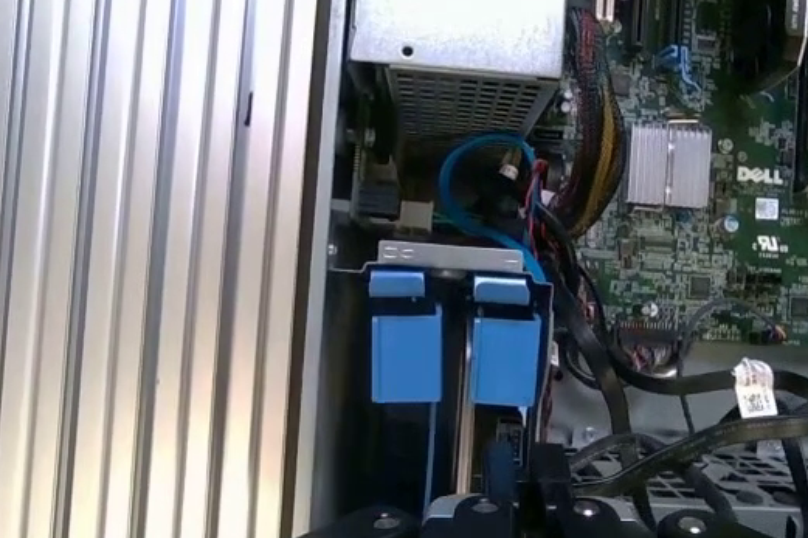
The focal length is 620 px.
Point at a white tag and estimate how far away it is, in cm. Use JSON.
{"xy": [752, 374], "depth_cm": 21.0}
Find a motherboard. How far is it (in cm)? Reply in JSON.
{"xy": [793, 227], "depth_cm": 33.3}
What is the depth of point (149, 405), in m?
0.331
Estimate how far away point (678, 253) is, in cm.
32.8
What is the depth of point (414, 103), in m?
0.207
